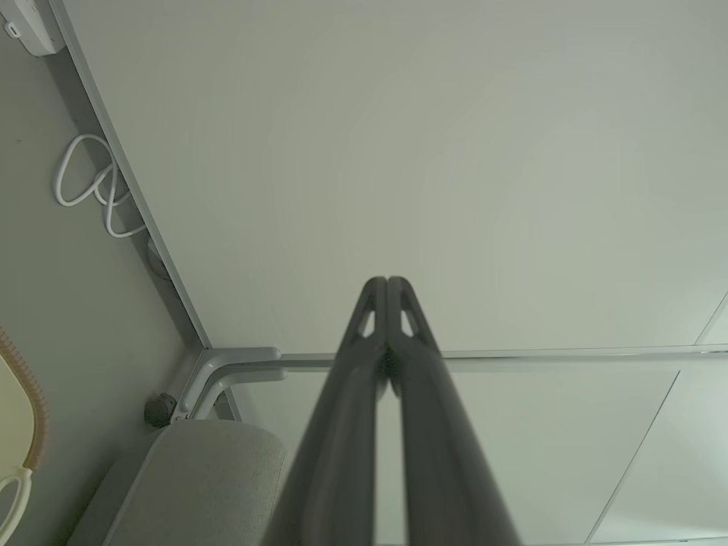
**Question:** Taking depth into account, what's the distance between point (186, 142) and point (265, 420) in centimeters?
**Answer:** 81.4

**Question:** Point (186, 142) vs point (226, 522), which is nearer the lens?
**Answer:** point (226, 522)

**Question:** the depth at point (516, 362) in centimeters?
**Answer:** 89.1

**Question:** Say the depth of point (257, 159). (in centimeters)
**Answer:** 64.7

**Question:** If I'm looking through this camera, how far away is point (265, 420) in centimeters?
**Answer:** 112.4

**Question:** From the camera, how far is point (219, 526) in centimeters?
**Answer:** 54.5

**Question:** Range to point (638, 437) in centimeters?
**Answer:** 104.4

